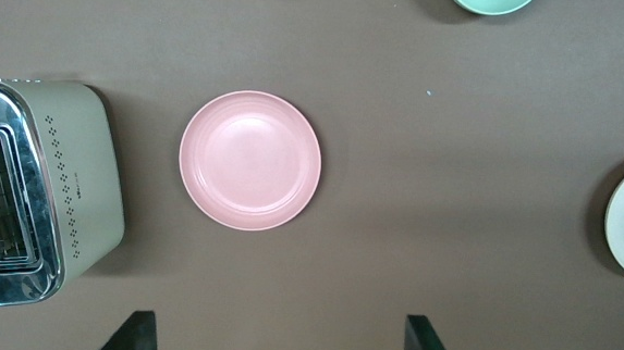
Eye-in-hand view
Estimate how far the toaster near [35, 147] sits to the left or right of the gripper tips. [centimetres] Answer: 27.6 centimetres left
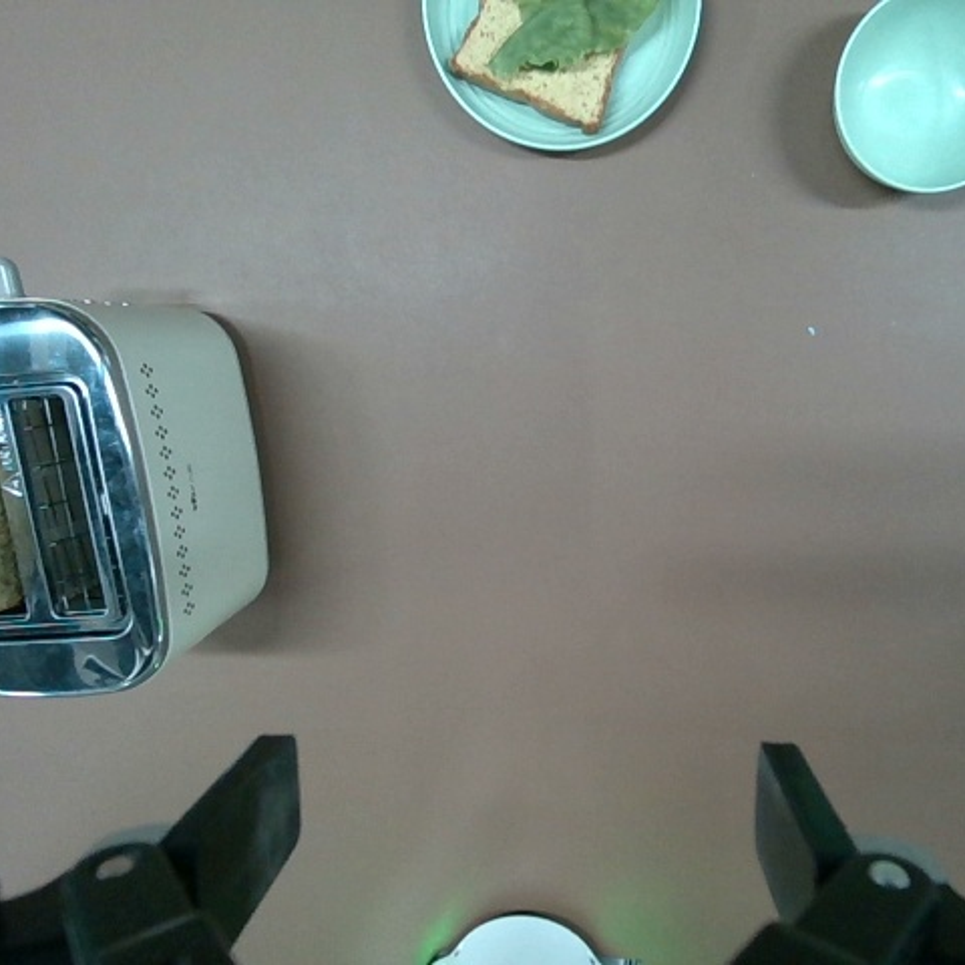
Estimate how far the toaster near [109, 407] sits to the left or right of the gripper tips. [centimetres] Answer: 26.9 centimetres left
